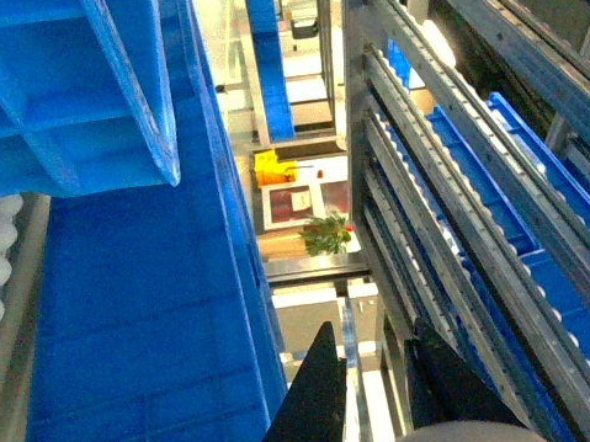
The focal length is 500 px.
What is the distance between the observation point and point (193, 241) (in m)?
0.41

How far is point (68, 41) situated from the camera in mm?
103

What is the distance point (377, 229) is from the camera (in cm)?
121.7

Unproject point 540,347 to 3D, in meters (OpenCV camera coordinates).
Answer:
(0.317, 0.165, 0.623)

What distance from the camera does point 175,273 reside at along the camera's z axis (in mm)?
393

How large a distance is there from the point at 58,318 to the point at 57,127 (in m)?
0.30

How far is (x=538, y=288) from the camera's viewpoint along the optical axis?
654 mm

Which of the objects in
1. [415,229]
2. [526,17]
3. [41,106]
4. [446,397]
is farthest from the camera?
[415,229]

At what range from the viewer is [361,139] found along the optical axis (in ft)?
3.69

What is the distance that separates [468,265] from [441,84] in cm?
31.6

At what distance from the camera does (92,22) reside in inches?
3.76

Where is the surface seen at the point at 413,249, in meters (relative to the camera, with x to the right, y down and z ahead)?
(0.248, 0.060, 1.031)

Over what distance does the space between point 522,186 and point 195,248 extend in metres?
0.39

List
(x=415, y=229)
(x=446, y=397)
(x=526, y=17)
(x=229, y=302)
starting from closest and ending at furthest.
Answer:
(x=446, y=397) → (x=229, y=302) → (x=526, y=17) → (x=415, y=229)

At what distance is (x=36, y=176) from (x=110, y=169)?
1.7 centimetres

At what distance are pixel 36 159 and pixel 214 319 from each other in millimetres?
256

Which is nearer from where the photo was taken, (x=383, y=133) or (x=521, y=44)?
(x=521, y=44)

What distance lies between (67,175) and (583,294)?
20.86 inches

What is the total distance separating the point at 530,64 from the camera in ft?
1.56

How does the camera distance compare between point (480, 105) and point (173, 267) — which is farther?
point (480, 105)

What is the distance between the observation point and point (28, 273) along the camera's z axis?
1.370ft

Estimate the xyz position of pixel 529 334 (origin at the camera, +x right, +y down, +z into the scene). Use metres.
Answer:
(0.312, 0.152, 0.644)

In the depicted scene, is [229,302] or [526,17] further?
[526,17]
